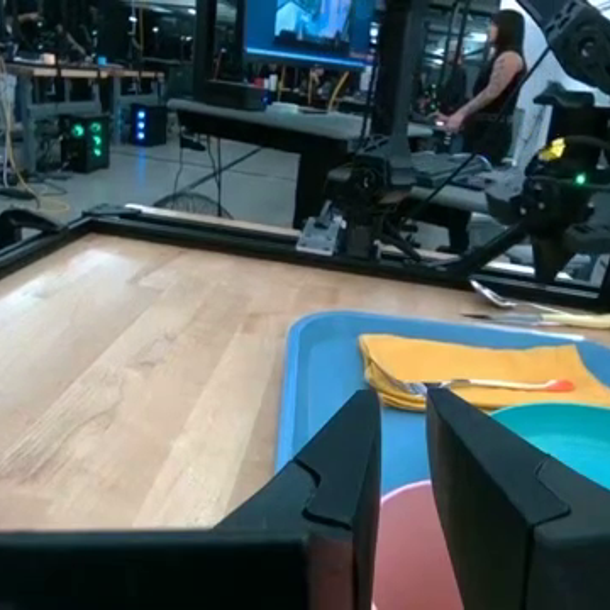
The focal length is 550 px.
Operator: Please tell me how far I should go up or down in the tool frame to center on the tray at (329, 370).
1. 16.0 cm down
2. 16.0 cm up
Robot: 1.
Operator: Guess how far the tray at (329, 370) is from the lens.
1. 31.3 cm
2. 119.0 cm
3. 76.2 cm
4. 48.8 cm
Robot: 4.
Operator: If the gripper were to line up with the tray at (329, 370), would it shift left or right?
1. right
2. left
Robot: 2.
